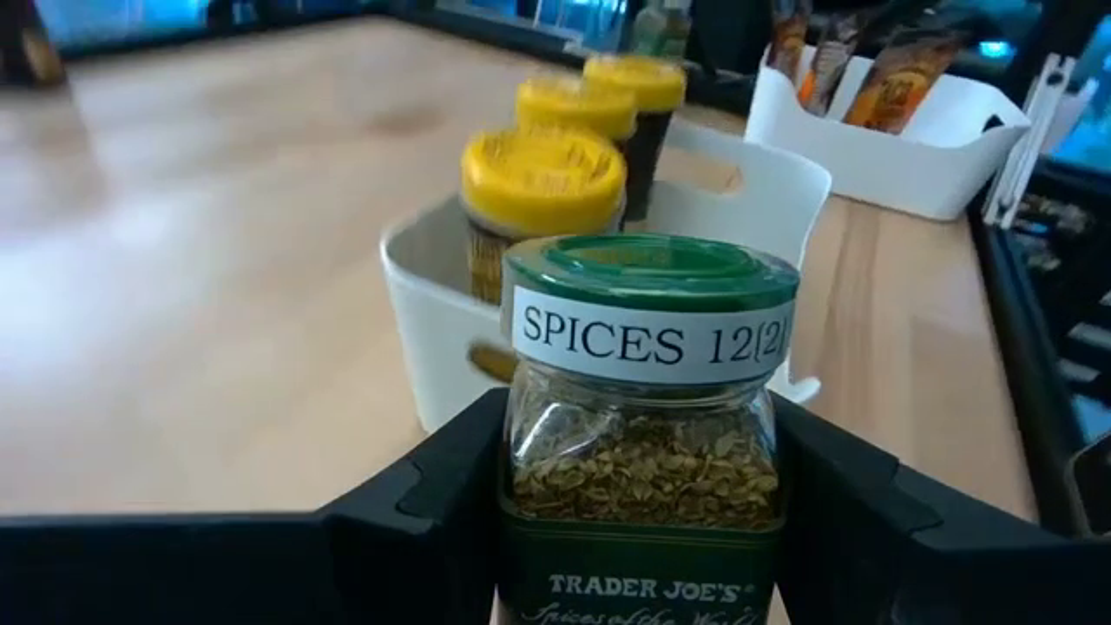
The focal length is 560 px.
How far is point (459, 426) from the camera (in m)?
0.09
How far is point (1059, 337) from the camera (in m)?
0.54
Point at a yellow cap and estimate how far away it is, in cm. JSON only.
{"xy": [542, 171], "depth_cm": 16.0}
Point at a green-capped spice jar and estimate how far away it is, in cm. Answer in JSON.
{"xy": [646, 315], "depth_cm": 6.9}
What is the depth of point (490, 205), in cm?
15.1
